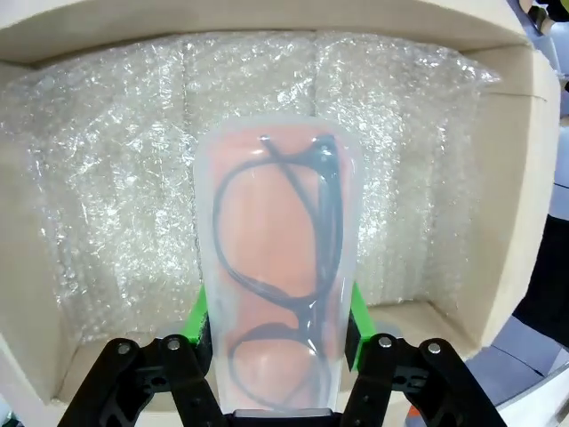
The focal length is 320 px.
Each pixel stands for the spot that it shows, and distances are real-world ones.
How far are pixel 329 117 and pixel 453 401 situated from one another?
0.194 meters

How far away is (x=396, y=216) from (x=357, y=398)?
19.2cm

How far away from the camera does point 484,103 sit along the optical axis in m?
0.200

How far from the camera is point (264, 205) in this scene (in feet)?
0.352

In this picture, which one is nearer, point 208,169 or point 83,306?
point 208,169

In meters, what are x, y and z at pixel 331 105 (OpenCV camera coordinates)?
(0.033, -0.081, 0.218)

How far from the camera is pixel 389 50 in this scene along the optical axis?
198 millimetres

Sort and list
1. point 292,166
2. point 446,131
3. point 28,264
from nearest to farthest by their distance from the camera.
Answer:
point 292,166, point 28,264, point 446,131

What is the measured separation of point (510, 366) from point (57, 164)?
204.4 centimetres

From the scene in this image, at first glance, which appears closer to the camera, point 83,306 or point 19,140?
point 19,140

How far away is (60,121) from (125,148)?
57 millimetres

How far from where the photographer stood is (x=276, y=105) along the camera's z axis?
21.3 cm

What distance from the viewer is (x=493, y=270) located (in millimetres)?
213

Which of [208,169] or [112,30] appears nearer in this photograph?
[208,169]

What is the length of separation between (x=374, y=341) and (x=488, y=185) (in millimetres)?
180

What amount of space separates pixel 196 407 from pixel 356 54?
0.732 feet

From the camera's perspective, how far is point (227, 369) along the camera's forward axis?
4.78 inches

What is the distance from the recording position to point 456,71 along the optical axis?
19.6 centimetres

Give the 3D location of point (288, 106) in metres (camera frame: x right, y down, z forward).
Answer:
(0.002, -0.079, 0.215)

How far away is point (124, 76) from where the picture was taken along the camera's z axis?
18.4 cm

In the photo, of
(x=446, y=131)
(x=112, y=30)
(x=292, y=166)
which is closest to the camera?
(x=292, y=166)

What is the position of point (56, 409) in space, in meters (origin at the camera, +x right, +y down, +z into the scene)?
(-0.176, 0.146, 0.170)

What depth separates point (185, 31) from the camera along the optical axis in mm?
178
